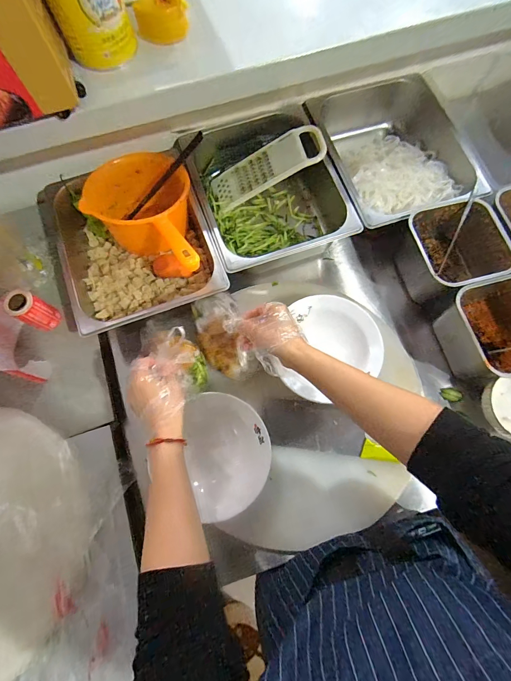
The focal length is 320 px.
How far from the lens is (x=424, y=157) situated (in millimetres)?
704

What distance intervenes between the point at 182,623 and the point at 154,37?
0.77m

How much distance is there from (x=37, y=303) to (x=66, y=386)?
15.1 centimetres

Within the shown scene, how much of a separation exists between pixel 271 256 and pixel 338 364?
28.2 centimetres

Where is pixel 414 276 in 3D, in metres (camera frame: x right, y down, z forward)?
(0.312, -0.126, 0.633)

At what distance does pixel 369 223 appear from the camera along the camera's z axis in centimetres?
59.2

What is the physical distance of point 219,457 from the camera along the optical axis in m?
0.54

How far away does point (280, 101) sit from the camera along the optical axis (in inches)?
25.88

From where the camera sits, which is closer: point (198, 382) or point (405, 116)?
point (198, 382)

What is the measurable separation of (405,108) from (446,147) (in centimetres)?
13.3

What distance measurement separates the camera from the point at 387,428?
36.4 cm

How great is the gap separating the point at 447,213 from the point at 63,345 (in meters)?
0.75

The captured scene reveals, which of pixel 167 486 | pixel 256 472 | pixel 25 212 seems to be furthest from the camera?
pixel 25 212

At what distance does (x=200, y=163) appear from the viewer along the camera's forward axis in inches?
26.42

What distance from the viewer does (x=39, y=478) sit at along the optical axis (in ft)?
1.59

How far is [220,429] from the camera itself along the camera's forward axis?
1.832 feet

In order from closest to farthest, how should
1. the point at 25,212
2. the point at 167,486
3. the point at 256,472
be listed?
the point at 167,486 → the point at 256,472 → the point at 25,212

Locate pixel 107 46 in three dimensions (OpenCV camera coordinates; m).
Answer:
(-0.214, -0.426, 0.467)

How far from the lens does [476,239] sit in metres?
0.61

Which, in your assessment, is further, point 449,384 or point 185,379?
point 449,384

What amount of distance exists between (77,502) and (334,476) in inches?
15.76

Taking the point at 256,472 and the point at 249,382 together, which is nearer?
the point at 256,472

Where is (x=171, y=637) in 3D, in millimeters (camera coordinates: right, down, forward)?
(-79, 279, 303)
